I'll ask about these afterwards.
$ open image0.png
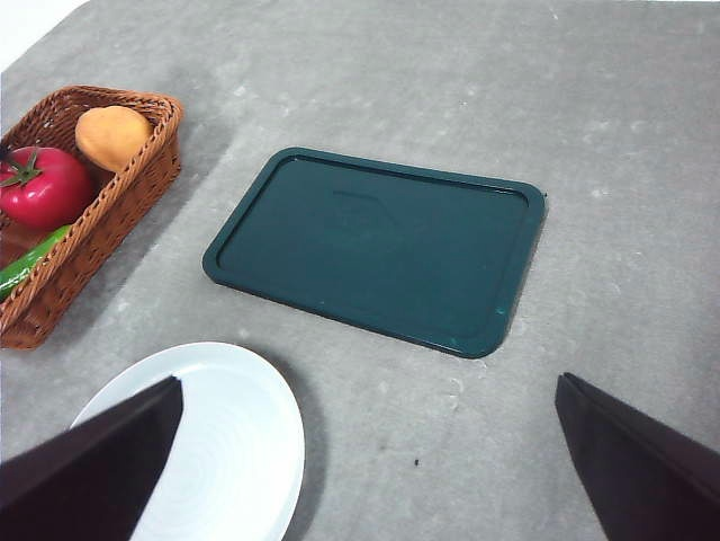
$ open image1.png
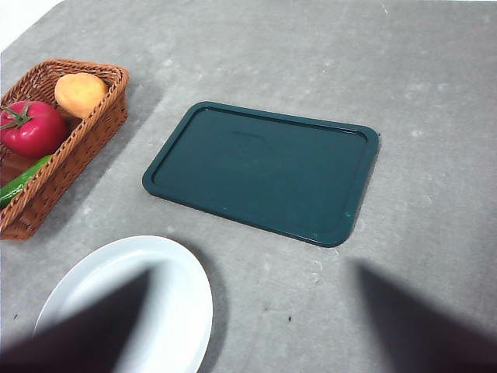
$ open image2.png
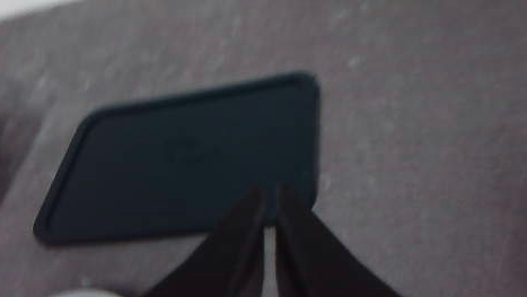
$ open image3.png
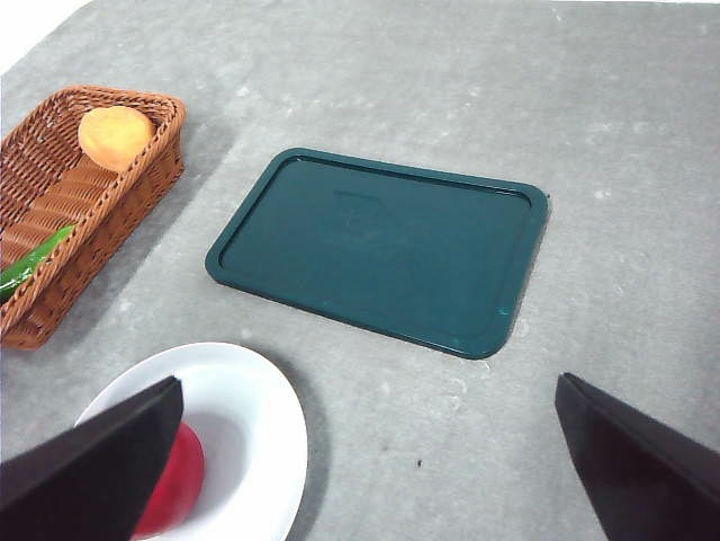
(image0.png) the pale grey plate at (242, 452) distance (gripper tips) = 254 millimeters
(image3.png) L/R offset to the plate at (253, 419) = 81 millimeters left
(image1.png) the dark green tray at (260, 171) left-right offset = 7 millimeters right
